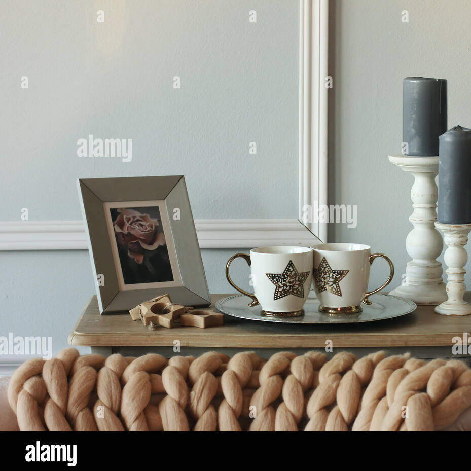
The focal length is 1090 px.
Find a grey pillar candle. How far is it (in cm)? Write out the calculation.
Pixel: (456, 176)
Edges: (454, 223), (458, 125)
Size in pixels = sqrt((458 - 454)^2 + (223 - 125)^2) = 98 px
Real size: about 14.1 cm
Distance from the camera = focal length * real size / size in pixels = 1090 * 14.1 / 98 = 156.8 cm
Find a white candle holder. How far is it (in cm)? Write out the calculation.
Pixel: (422, 233)
Edges: (419, 157), (424, 303)
Size in pixels = sqrt((424 - 419)^2 + (303 - 157)^2) = 146 px
Real size: about 22.7 cm
Distance from the camera = focal length * real size / size in pixels = 1090 * 22.7 / 146 = 169.5 cm
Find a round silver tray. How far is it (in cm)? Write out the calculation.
Pixel: (316, 316)
Edges: (219, 310), (414, 308)
Size in pixels = sqrt((414 - 219)^2 + (310 - 308)^2) = 195 px
Real size: about 28.5 cm
Distance from the camera = focal length * real size / size in pixels = 1090 * 28.5 / 195 = 159.3 cm
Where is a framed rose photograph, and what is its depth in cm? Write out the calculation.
Pixel: (142, 241)
Edges: (110, 178), (175, 302)
Size in pixels = sqrt((175 - 110)^2 + (302 - 178)^2) = 140 px
Real size: about 21.1 cm
Distance from the camera = focal length * real size / size in pixels = 1090 * 21.1 / 140 = 164.3 cm
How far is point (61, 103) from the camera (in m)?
1.778
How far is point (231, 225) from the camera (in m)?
1.809
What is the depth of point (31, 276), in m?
1.816
